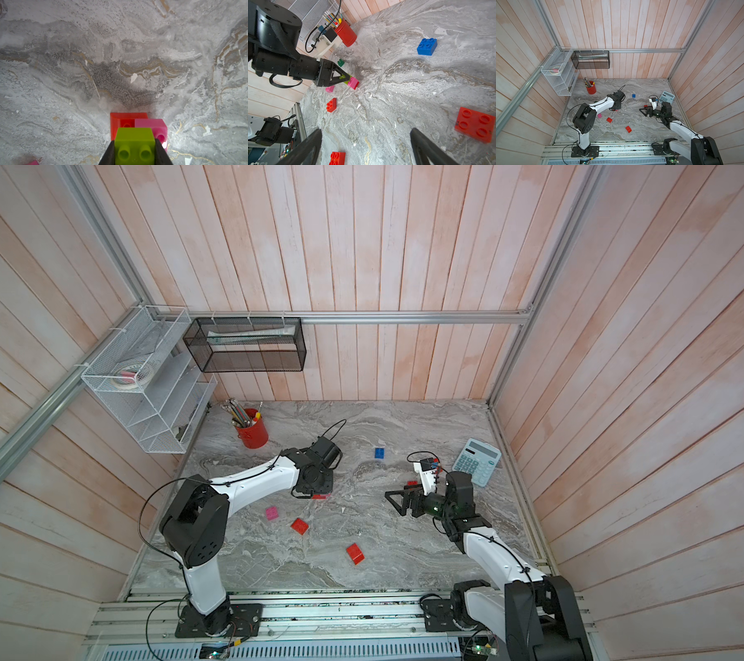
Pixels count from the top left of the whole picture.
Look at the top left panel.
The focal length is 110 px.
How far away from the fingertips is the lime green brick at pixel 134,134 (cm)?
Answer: Around 2.0 centimeters.
